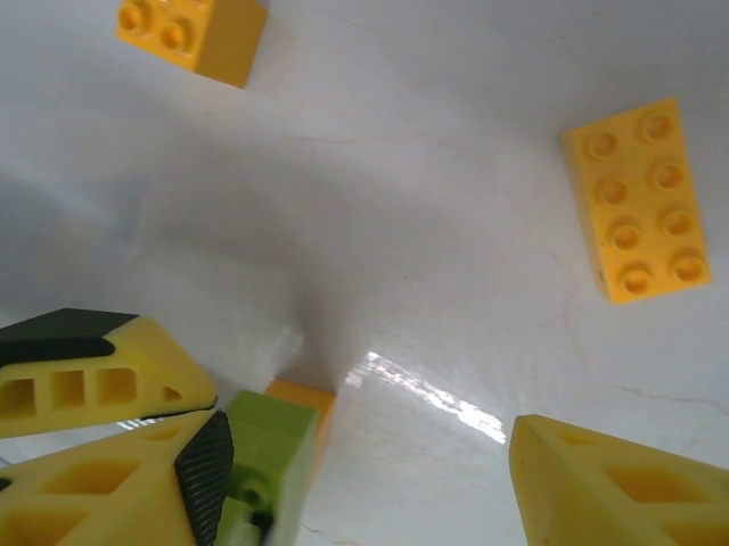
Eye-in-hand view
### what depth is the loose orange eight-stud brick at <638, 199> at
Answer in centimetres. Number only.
14.8

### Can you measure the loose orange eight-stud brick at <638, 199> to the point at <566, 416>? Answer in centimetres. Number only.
9.7

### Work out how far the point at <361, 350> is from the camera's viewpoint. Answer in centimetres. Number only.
20.3

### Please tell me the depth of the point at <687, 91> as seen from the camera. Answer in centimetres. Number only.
15.4

